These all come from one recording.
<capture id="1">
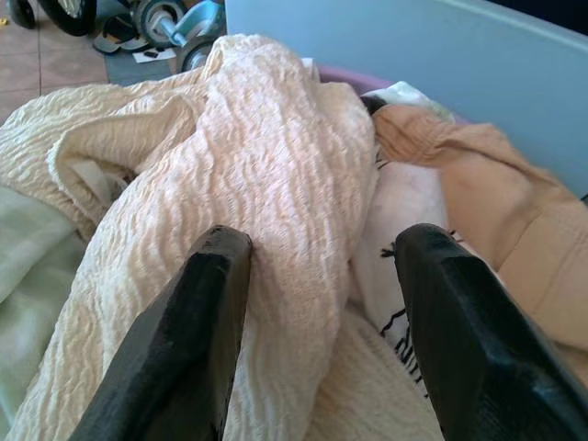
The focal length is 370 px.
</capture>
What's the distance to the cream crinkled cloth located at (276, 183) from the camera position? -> 10.7 centimetres.
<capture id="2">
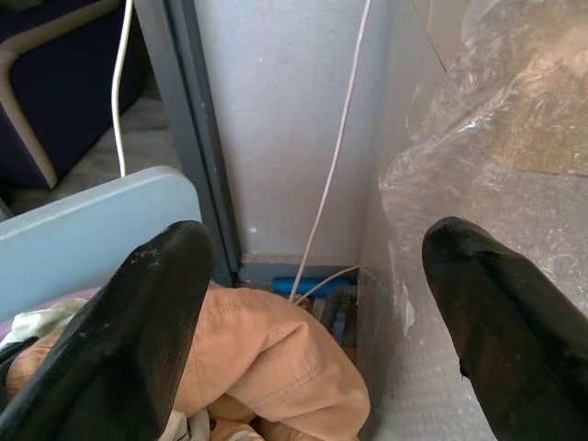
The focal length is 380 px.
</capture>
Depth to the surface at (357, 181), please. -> 81.0 centimetres.
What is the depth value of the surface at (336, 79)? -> 69.9 centimetres.
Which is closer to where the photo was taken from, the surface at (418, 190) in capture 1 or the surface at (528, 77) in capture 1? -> The surface at (418, 190) in capture 1.
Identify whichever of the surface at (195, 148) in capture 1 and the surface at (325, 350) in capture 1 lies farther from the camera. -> The surface at (195, 148) in capture 1.
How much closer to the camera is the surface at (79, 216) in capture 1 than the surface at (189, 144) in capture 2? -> 59.0 centimetres.
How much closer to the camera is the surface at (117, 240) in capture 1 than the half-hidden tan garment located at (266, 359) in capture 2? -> 13.0 centimetres.
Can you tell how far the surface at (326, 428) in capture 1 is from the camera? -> 10.0 centimetres.
